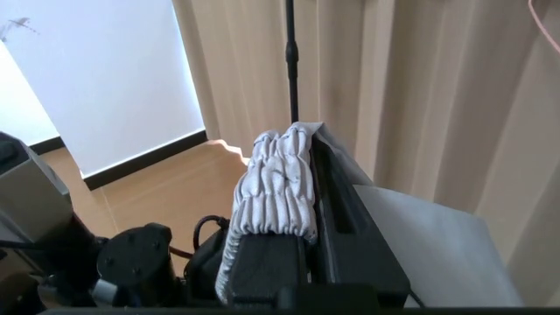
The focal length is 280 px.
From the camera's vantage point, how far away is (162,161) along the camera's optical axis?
1.89 m

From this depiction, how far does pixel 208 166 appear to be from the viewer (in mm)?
1778

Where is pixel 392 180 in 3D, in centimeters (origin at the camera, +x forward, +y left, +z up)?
(75.9, -30.6, -6.1)

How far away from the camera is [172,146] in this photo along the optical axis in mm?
1926

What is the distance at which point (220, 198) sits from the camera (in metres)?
1.53

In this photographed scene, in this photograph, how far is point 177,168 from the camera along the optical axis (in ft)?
5.93

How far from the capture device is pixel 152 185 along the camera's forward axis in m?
1.71

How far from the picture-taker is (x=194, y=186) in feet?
5.37

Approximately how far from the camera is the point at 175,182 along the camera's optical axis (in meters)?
1.69

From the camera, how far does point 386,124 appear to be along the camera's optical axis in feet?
2.27

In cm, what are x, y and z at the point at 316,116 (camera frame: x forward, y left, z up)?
(86.1, -11.4, 12.5)
